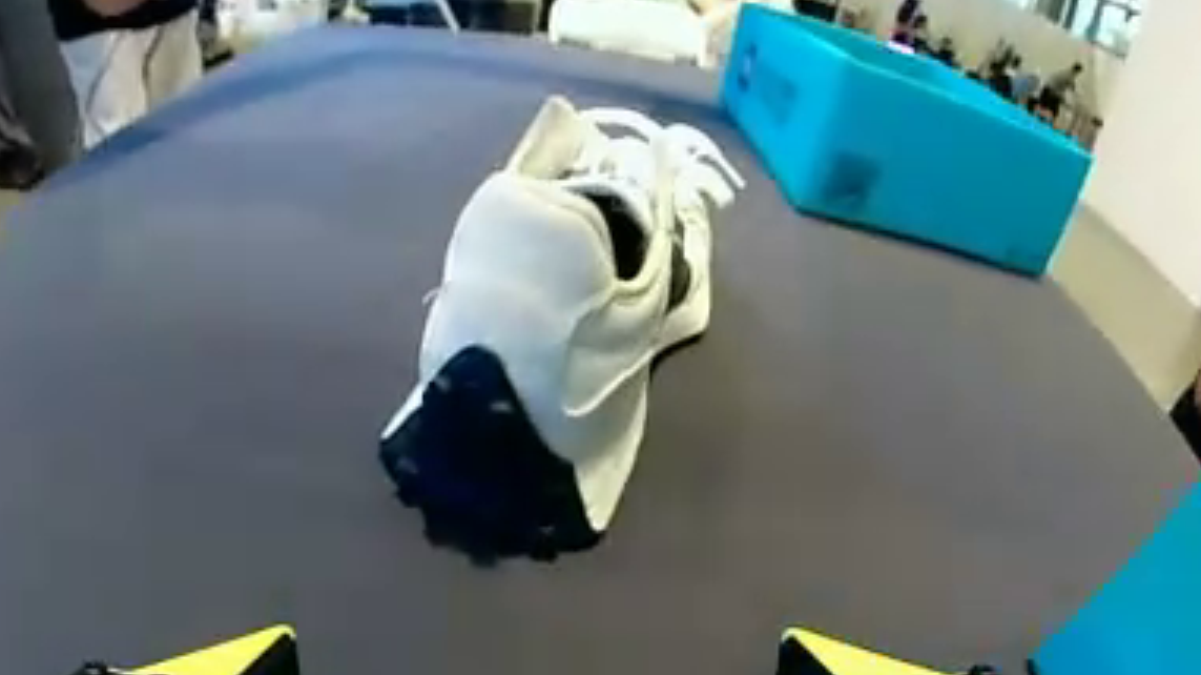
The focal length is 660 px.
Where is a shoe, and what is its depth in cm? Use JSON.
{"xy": [578, 257], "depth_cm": 18.7}
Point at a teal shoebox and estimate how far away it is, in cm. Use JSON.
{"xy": [871, 137], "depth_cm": 46.4}
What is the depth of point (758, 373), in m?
0.333
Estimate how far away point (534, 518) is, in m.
0.229
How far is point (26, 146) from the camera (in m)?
2.013
